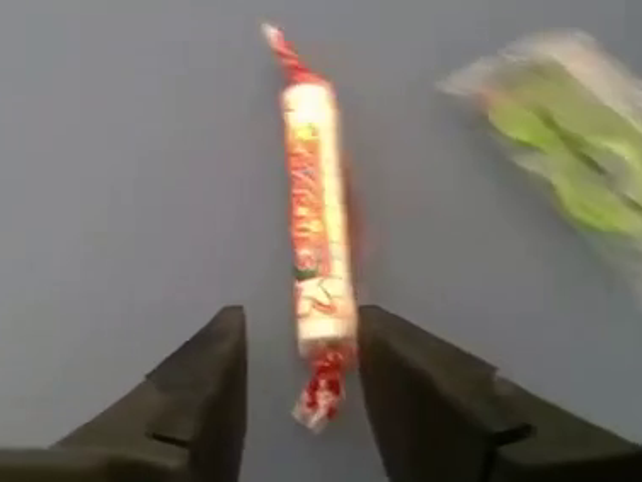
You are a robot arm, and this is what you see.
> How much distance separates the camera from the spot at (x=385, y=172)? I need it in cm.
13.3
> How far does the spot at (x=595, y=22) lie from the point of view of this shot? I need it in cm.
15.0
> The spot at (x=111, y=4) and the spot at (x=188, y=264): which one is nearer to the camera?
spot at (x=188, y=264)
